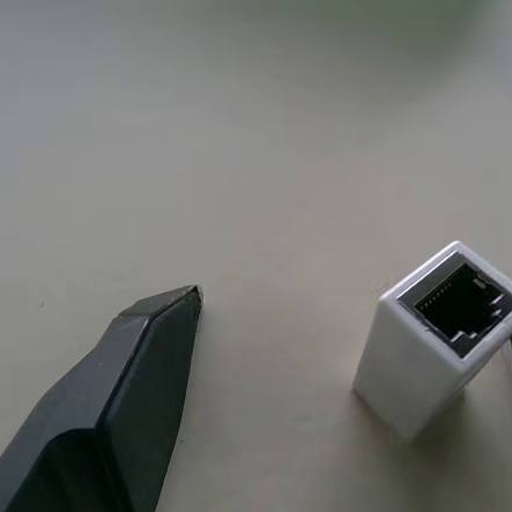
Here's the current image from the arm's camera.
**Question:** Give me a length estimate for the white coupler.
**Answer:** 3.7 cm

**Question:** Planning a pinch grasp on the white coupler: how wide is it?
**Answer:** 2.0 cm

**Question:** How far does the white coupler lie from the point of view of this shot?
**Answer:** 7.4 cm

